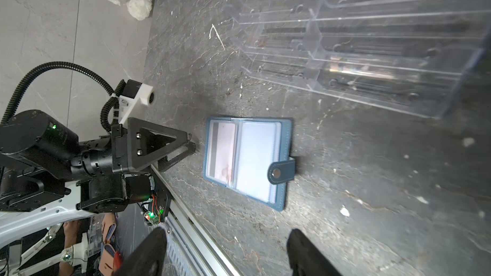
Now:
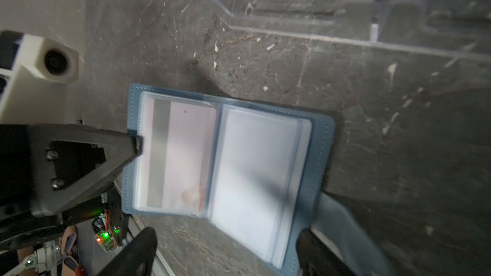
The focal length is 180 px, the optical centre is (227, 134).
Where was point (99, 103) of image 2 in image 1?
[152, 118]
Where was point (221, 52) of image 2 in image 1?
[244, 89]
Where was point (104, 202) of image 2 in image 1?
[152, 189]
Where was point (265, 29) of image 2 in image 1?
[267, 79]
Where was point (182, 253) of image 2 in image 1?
[213, 215]
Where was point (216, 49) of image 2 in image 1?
[241, 87]
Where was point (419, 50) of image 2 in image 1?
[327, 94]
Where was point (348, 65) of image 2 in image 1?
[303, 99]
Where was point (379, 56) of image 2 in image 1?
[315, 95]
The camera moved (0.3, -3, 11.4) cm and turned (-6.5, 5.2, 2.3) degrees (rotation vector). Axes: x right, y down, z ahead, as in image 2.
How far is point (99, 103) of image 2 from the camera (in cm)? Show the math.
In image 1: (152, 118)
Lens distortion: small
Corrected for the turn = (152, 118) rotated by (6.5, -5.2, -2.3) degrees = (130, 100)
Parallax in x = 130 − 99 = 31 px
Pixels from centre = 130 − 227 = -97 px
Depth = (focal length × move right − pixels from centre × move ahead) / parallax = (180 × 0.3 − (-97) × 11.4) / 31 = (54 − (-1105.8)) / 31 = 1159.8 / 31 = 37.4 cm
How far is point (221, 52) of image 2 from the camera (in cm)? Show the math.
In image 1: (244, 89)
Lens distortion: small, but non-square pixels can throw off triangulation
Depth ≈ 15.2 cm
